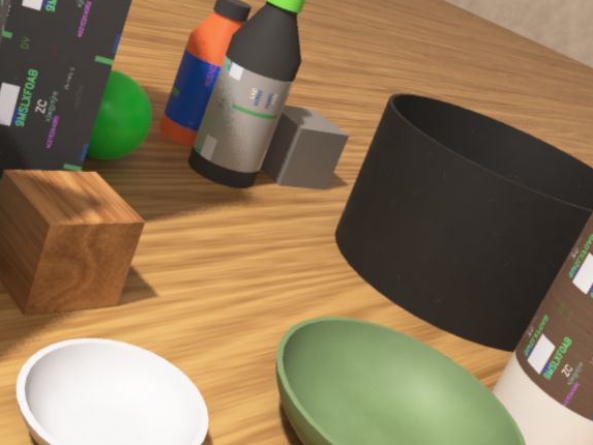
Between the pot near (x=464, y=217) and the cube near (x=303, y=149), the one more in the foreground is the pot.
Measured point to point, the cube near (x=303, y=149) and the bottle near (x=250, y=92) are 0.09 meters apart.
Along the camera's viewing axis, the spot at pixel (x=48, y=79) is 0.41 meters out.
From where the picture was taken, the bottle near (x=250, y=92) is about 0.60 meters away.
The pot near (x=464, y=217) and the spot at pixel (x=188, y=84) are 0.27 meters apart.
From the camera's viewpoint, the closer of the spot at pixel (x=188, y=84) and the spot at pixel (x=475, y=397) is the spot at pixel (x=475, y=397).
